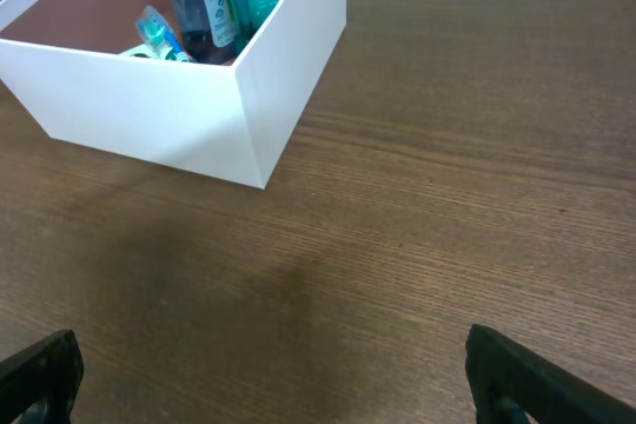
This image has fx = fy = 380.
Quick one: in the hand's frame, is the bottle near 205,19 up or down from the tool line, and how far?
0.083 m up.
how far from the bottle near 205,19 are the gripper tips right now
About 0.270 m.
